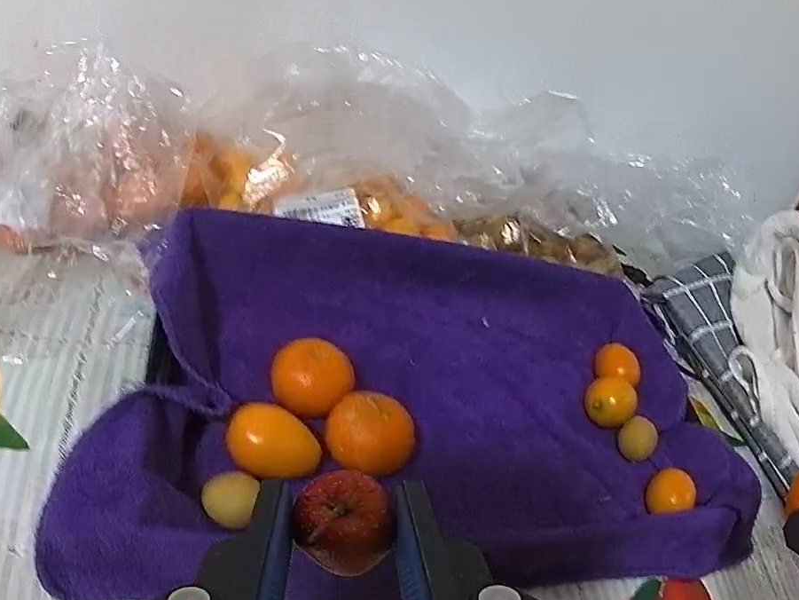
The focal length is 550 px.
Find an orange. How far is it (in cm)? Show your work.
Pixel: (366, 429)
Endpoints: (326, 421), (415, 444)
Apparent span = √((415 − 326)² + (444 − 421)²) = 92 px
Real span ≈ 4.2 cm
Distance from the camera = focal length × real span ÷ apparent span = 550 × 4.2 ÷ 92 = 25.1 cm
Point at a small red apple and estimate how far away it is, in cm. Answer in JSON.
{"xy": [341, 520], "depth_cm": 11.4}
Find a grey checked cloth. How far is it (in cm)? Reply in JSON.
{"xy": [692, 312], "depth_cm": 38.5}
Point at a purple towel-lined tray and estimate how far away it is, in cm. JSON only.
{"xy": [484, 340], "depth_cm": 34.4}
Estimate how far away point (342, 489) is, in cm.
12.0
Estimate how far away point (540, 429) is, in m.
0.303
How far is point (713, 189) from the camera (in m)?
0.385
